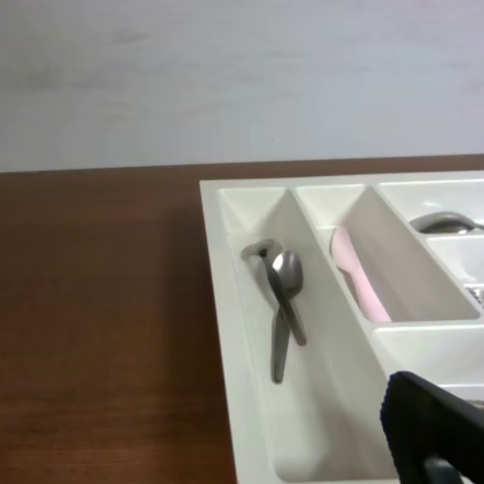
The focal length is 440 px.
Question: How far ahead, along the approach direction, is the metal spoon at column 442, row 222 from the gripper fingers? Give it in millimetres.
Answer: 341 mm

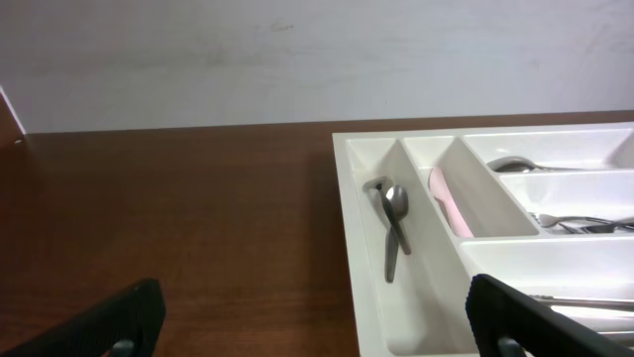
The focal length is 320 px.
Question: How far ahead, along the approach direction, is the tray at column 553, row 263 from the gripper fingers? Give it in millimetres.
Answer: 151 mm

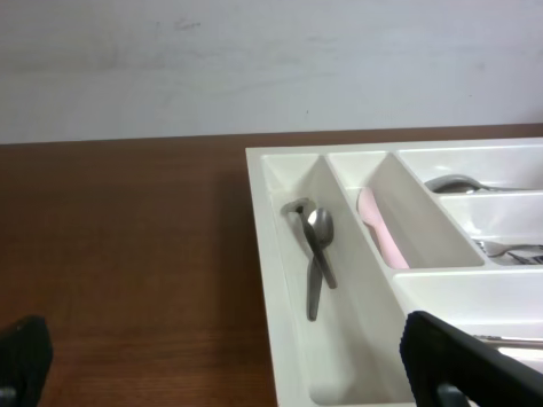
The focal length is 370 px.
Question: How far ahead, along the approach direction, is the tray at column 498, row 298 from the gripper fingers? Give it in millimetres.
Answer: 151 mm

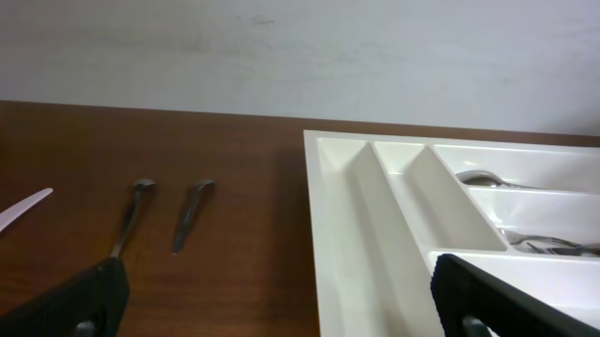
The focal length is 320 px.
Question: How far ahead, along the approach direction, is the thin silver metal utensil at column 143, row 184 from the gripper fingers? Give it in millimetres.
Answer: 282 mm

